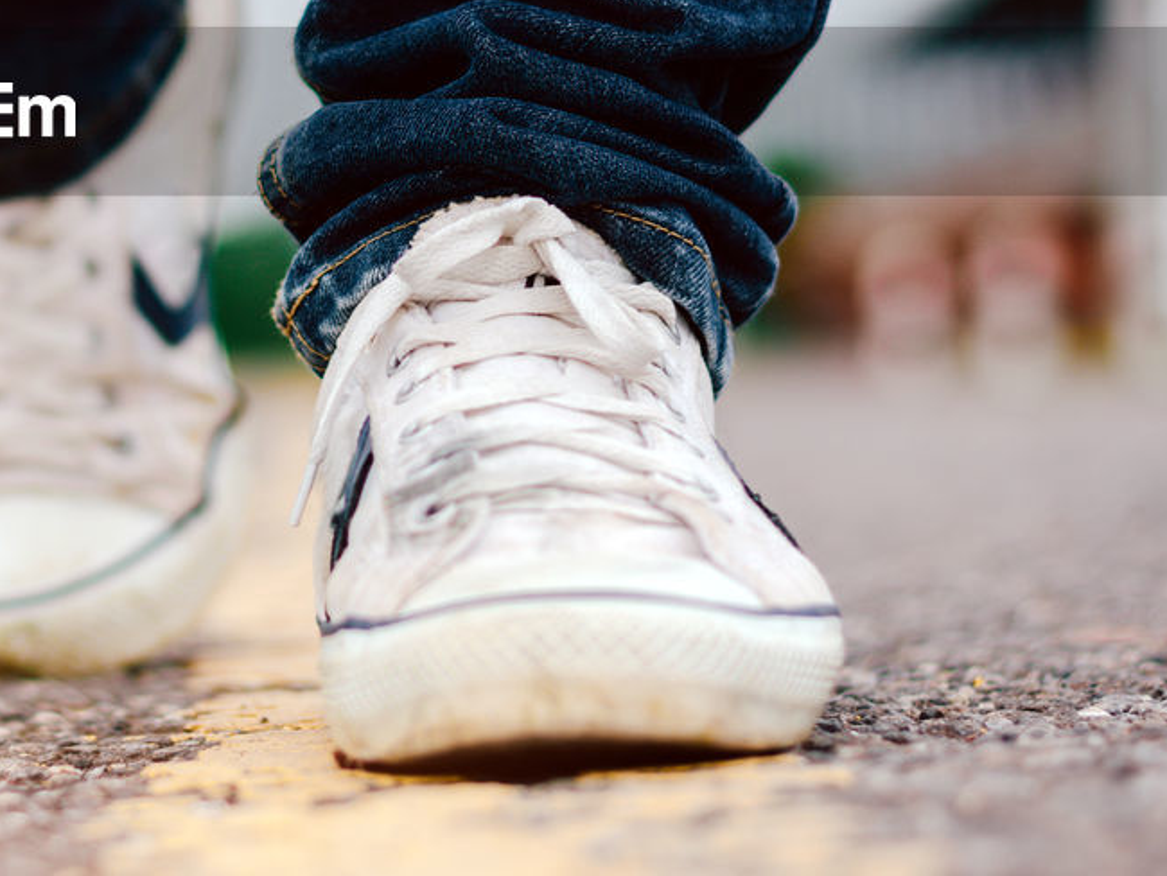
(1) Please tell me the depth of the sneaker toe cap near <584, 582> as seen from the camera. Use cm. Answer in JSON.
Solution: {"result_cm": 59.6}
(2) Need the closer of the white sneaker near <76, 402> and the sneaker sole near <577, 679> to the camera. Answer in JSON.
Solution: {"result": "sneaker sole"}
